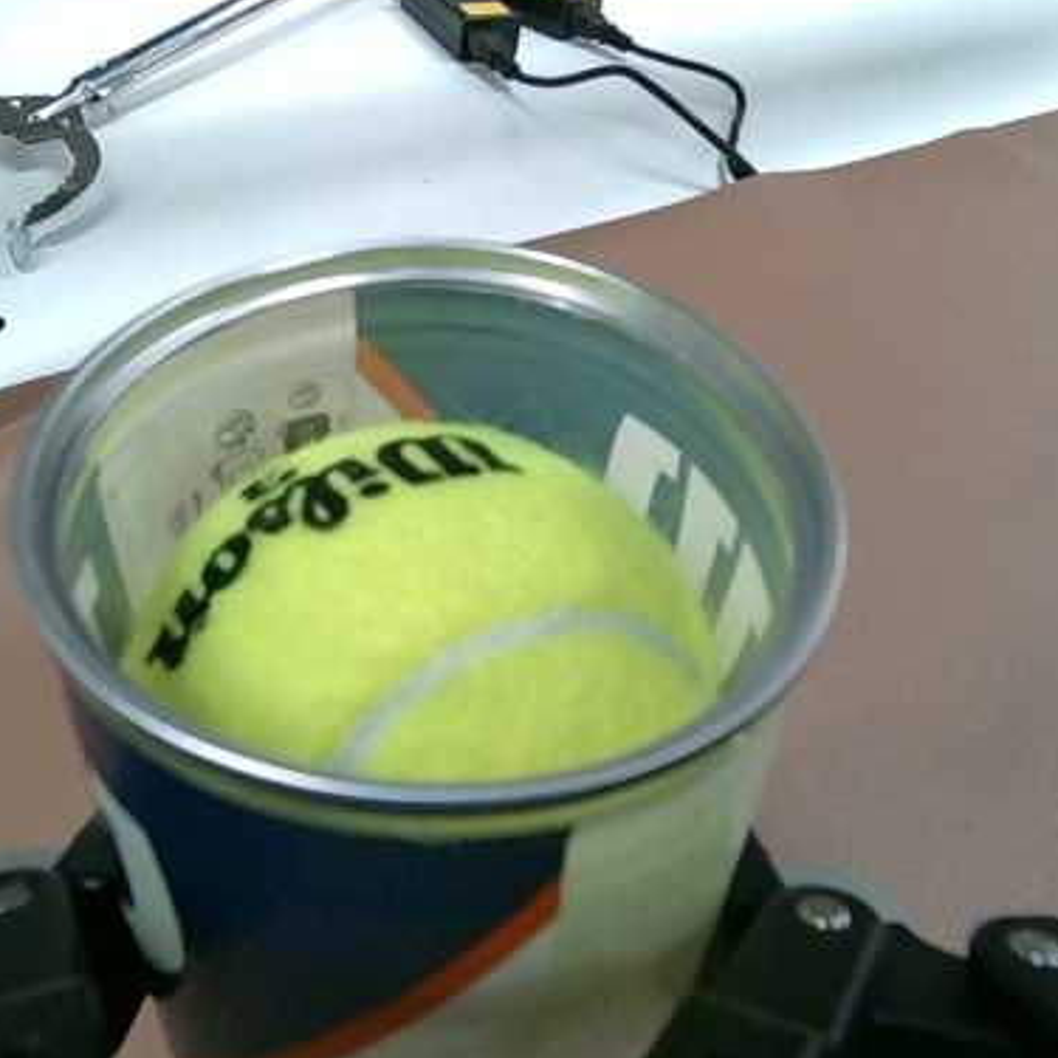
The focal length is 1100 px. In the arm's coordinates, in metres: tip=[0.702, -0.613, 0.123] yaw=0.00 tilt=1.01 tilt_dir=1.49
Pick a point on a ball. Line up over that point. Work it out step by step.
Ball: at (438, 610)
Going straight down, the gripper lands at: (431, 834)
Offset right in the image ≈ -0.003 m
Offset up in the image ≈ -0.009 m (measured in the arm's xy plane; from this camera angle, the point appears above the landing spot)
Image right, in the arm's axes = (cos(yaw), sin(yaw)) = (cos(0.00), sin(0.00)) = (1.000, 0.000)
Image up, in the arm's axes = (-sin(yaw), cos(yaw)) = (0.000, 1.000)
Move = offset right × image right + offset up × image up = -0.003 × (1.000, 0.000) + (-0.009) × (0.000, 1.000) = (-0.003, -0.009) m
New position = tip + move = (0.702, -0.613) + (-0.003, -0.009) = (0.699, -0.622) m
Distance to move = √((-0.003)² + (-0.009)²) = 0.009 m
Lined up to begin with (within 0.02 m)? 0.009 < 0.02, so yes
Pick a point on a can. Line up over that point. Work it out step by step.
Can: at (438, 864)
Going straight down, the gripper lands at: (431, 834)
Offset right in the image ≈ -0.002 m
Offset up in the image ≈ -0.042 m
Image right, in the arm's axes = (cos(yaw), sin(yaw)) = (cos(0.00), sin(0.00)) = (1.000, 0.000)
Image up, in the arm's axes = (-sin(yaw), cos(yaw)) = (0.000, 1.000)
Move = offset right × image right + offset up × image up = -0.002 × (1.000, 0.000) + (-0.042) × (0.000, 1.000) = (-0.002, -0.042) m
New position = tip + move = (0.702, -0.613) + (-0.002, -0.042) = (0.700, -0.655) m
Distance to move = √((-0.002)² + (-0.042)²) = 0.042 m
Lined up to begin with (within 0.02 m)? 0.042 ≥ 0.02, so no
